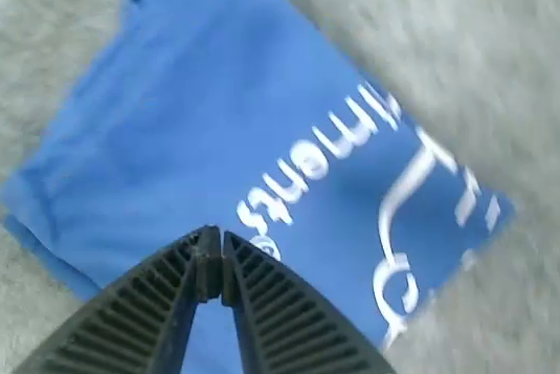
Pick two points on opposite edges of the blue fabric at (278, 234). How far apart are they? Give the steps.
True size ≈ 17.3 cm
Edge pixels: (91, 67), (393, 337)
Size in the image = √((393 - 91)² + (337 - 67)²) = 405 px
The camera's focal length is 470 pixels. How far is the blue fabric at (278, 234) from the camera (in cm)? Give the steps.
Distance from the camera = focal length × true size / size in the image = 470 × 17.3 / 405 = 20.1 cm
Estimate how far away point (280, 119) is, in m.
0.200
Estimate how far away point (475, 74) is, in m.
0.200
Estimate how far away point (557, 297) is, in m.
0.209
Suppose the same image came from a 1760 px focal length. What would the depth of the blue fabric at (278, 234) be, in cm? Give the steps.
Distance from the camera = focal length × true size / size in the image = 1760 × 17.3 / 405 = 75.2 cm
